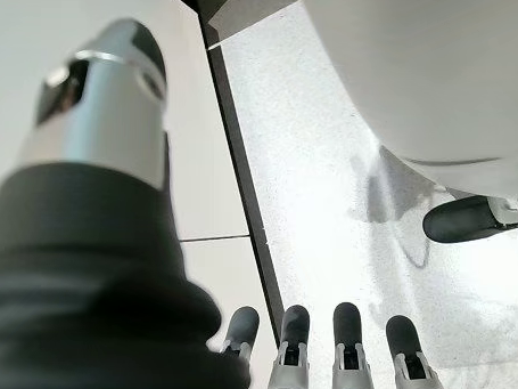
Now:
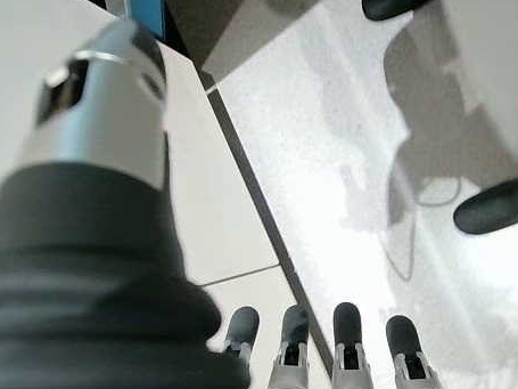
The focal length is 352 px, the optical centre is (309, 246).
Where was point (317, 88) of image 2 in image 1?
[318, 66]
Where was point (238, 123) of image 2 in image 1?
[235, 86]
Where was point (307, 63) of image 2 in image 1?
[314, 38]
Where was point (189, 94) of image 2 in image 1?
[186, 48]
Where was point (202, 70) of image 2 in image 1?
[208, 24]
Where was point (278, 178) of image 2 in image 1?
[265, 150]
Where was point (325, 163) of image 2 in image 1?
[313, 144]
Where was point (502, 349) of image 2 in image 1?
[443, 351]
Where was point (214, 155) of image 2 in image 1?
[201, 115]
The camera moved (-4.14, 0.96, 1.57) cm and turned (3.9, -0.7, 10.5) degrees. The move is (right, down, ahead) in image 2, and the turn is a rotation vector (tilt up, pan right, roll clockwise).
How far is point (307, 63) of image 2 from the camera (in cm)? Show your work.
Match in image 1: (314, 38)
Lens distortion: too large to triangulate
Estimated depth ≈ 61.1 cm
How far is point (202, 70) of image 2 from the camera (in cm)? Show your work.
Match in image 1: (208, 24)
Lens distortion: too large to triangulate
Estimated depth ≈ 66.2 cm
